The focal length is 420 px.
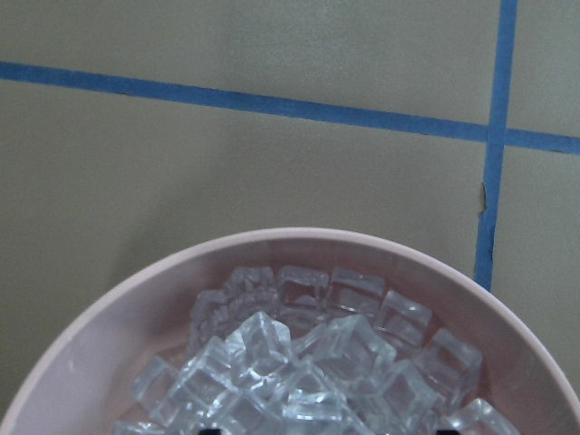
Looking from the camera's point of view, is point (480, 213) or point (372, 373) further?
point (480, 213)

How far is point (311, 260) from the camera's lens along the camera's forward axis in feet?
0.56

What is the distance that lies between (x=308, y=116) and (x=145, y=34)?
0.10 m

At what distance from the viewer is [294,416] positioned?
167 millimetres

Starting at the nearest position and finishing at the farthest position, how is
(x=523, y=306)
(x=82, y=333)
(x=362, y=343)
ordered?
(x=82, y=333)
(x=362, y=343)
(x=523, y=306)

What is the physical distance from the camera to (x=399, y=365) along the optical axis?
0.17 m

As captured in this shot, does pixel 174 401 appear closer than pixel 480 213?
Yes

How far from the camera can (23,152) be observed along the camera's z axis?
23.1 cm

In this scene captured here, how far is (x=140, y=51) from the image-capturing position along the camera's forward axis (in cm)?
23.7

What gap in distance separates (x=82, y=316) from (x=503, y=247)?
212mm

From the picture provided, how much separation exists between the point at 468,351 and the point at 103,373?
149mm

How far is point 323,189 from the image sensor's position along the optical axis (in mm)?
234

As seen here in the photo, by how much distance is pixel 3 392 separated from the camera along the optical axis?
0.22 meters

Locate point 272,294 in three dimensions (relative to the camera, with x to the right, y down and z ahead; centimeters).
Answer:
(-0.8, 3.5, 18.3)

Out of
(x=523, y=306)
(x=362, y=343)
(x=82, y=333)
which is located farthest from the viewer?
(x=523, y=306)

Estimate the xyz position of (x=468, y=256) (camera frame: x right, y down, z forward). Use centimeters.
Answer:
(9.9, 2.3, 23.3)

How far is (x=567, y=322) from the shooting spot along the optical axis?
23.3cm

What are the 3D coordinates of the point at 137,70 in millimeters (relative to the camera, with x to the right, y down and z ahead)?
(-87, -82, 236)

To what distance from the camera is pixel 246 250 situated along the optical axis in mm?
147

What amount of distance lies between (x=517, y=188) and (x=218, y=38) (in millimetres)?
190

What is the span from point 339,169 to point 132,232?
11.9 cm

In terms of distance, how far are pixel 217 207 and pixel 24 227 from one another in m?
0.11
